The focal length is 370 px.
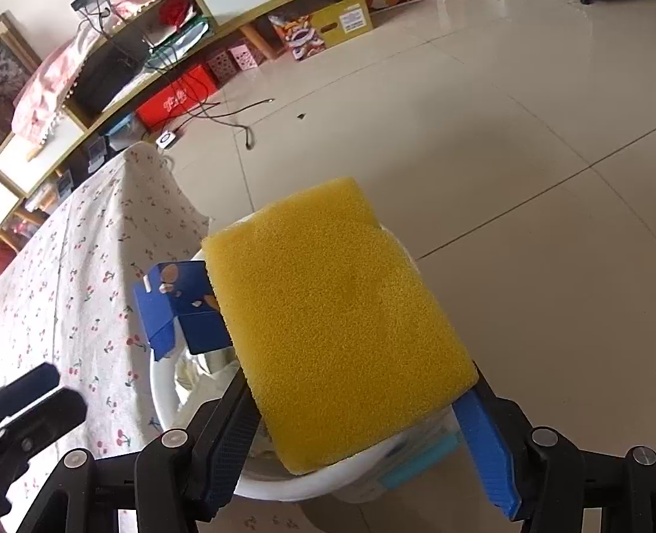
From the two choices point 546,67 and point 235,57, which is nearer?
point 546,67

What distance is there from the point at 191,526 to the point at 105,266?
31.2 cm

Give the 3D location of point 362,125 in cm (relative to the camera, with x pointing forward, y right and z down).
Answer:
(74.1, 7.0, -30.3)

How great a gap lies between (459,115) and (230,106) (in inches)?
26.60

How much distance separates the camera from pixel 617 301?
1.297ft

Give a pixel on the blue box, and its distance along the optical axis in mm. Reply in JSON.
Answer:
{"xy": [179, 310], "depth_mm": 185}

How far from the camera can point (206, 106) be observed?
3.501 feet

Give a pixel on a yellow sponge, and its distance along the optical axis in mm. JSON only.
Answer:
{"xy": [339, 319], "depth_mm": 102}

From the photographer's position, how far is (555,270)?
455 mm

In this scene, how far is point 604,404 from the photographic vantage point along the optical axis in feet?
1.13

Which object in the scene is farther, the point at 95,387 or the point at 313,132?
the point at 313,132

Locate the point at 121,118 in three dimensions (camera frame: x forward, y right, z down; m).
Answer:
(1.040, -0.721, -0.507)

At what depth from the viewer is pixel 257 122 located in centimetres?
89.2

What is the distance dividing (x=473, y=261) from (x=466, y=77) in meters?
0.49

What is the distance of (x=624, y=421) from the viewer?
32.2cm

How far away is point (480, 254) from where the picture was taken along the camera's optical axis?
51.1 centimetres

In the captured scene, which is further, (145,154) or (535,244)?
(535,244)

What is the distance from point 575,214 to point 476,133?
0.821ft

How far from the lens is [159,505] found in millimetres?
53

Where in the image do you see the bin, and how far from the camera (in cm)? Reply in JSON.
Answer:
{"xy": [167, 390], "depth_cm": 21.7}
